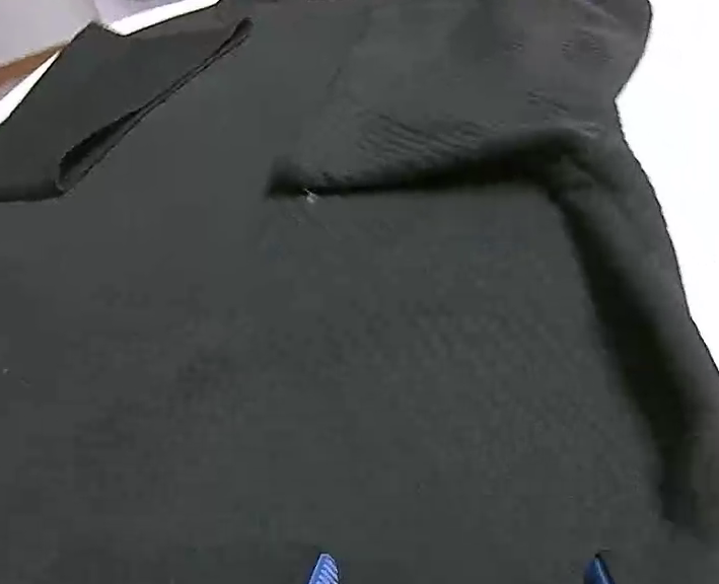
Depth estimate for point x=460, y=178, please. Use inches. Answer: 10.6 in.
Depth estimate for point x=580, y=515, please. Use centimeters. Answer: 15.0 cm.
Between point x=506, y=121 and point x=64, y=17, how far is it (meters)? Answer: 2.614 m.
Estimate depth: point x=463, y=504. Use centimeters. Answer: 16.0 cm.
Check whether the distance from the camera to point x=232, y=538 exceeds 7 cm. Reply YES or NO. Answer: YES.
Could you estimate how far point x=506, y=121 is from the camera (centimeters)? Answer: 28.2 cm.
